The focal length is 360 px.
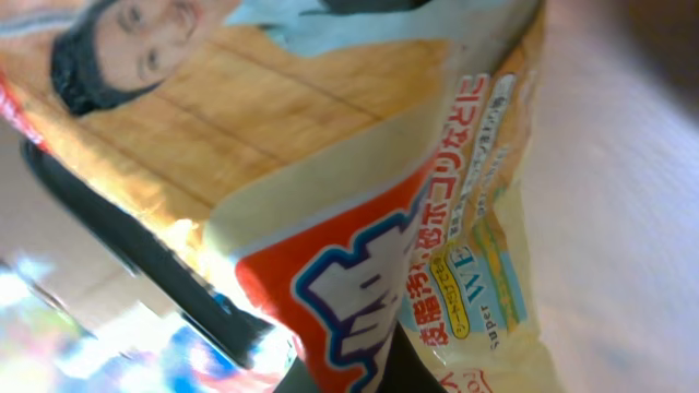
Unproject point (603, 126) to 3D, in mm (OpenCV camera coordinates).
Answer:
(103, -28, 140)

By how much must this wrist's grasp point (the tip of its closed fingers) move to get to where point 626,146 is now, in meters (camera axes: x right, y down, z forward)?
(0.110, -0.054, 0.042)

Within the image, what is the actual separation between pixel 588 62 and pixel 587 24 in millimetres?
14

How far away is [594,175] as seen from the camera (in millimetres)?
157

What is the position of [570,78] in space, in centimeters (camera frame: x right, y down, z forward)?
(8.9, -4.6, 13.9)

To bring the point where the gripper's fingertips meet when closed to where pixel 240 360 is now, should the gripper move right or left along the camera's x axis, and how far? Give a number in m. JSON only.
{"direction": "left", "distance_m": 0.153}

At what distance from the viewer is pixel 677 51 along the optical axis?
0.107 metres

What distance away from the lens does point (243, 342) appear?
1.670 feet

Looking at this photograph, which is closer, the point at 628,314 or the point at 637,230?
the point at 637,230

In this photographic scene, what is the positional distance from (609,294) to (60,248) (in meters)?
0.957

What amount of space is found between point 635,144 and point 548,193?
0.058m

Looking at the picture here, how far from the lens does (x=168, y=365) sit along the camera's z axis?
0.937 metres

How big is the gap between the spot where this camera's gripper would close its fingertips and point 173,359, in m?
1.042

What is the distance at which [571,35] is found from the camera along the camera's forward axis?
128 mm

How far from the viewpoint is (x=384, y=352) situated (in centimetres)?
6.4

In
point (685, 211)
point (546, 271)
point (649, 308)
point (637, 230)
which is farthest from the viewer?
point (546, 271)

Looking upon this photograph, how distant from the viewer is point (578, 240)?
7.55 inches

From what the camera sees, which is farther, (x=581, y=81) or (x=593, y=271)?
(x=593, y=271)

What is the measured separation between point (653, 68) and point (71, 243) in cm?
96.9

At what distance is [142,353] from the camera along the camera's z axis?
2.973ft

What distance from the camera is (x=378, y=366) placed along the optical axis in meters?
0.060

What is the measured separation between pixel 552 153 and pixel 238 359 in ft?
1.627

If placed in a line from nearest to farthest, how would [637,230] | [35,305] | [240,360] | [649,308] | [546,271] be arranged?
[637,230]
[649,308]
[546,271]
[240,360]
[35,305]

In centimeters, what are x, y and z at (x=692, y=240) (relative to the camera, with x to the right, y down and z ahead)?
(13.7, 1.8, 13.9)

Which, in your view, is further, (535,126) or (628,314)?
(628,314)

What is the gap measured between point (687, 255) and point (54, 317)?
1083 millimetres

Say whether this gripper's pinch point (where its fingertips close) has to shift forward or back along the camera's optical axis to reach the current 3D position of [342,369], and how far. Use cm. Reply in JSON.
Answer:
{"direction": "back", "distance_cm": 3.5}
